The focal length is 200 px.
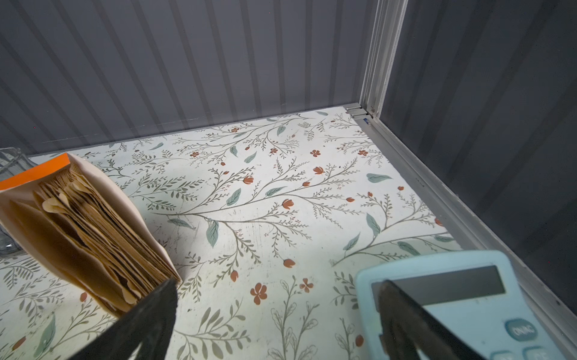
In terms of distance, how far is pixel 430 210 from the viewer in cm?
25.4

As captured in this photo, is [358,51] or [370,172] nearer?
[370,172]

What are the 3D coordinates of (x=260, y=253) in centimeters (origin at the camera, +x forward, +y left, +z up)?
(22.1, 1.9, -8.0)

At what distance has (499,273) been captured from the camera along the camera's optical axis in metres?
0.151

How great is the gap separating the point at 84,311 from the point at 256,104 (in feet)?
1.326

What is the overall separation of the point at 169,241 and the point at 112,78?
342 millimetres

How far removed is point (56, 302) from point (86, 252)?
114 mm

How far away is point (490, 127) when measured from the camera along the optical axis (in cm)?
24.5

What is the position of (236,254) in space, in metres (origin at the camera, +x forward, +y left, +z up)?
(0.223, 0.047, -0.082)

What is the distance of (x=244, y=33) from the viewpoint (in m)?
0.369

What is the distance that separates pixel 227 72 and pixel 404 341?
443mm

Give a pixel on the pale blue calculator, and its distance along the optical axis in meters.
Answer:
(462, 299), 0.147 meters

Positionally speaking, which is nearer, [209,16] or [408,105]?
[209,16]

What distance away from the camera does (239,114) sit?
1.533 ft

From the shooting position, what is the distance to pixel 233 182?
0.305 m

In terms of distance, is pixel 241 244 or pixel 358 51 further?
pixel 358 51

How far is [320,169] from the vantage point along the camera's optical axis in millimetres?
306

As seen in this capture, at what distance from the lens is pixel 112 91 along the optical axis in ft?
1.311
